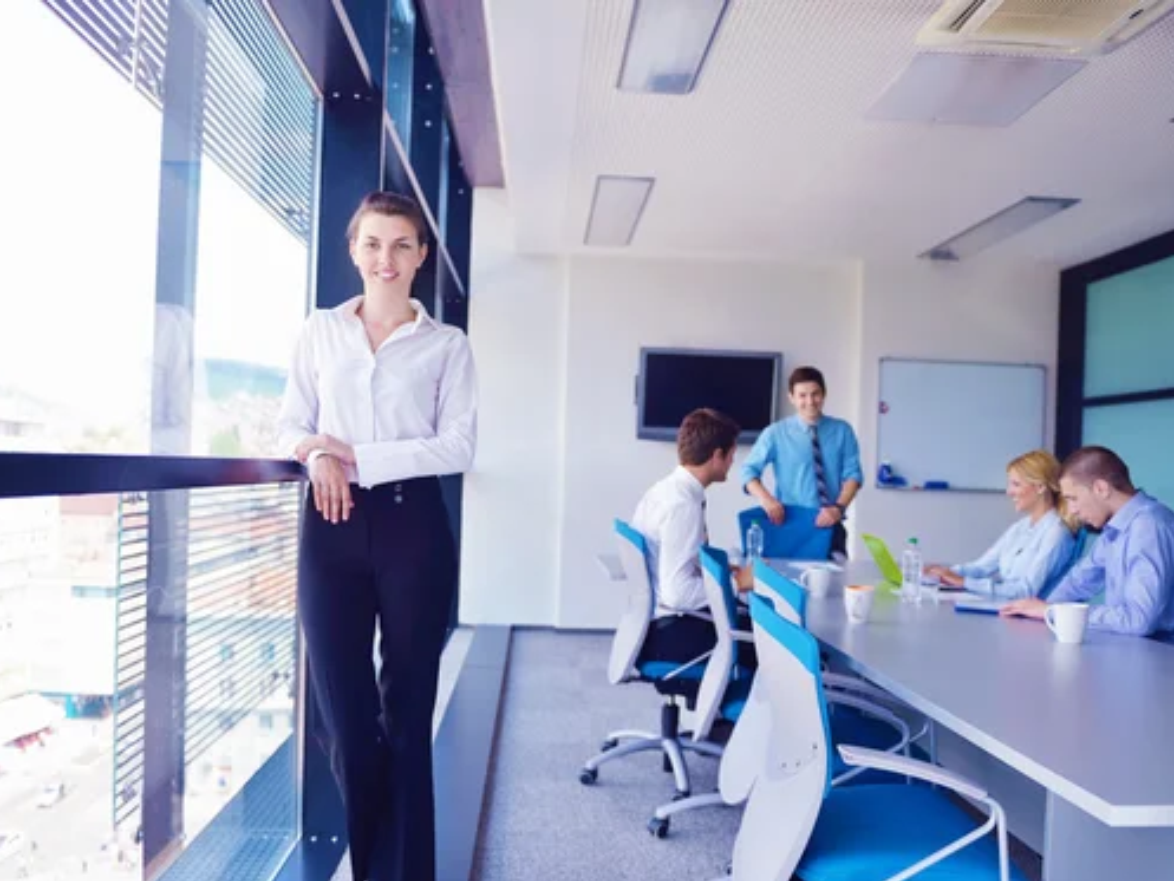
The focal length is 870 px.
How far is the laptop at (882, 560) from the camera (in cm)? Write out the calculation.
Endpoints: (868, 533), (899, 588)
True size ≈ 24.2 cm
Apparent size = √((899 - 868)² + (588 - 533)²) = 63 px
Depth = focal length · true size / apparent size = 870 · 24.2 / 63 = 334.2 cm
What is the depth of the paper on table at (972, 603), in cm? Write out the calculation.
Endpoints: (946, 592), (1006, 599)
True size ≈ 20.6 cm
Apparent size = √((1006 - 946)² + (599 - 592)²) = 60 px
Depth = focal length · true size / apparent size = 870 · 20.6 / 60 = 298.7 cm
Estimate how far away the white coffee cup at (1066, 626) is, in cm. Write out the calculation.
Endpoints: (1044, 620), (1087, 620)
True size ≈ 11.8 cm
Apparent size = 1087 - 1044 = 43 px
Depth = focal length · true size / apparent size = 870 · 11.8 / 43 = 238.7 cm
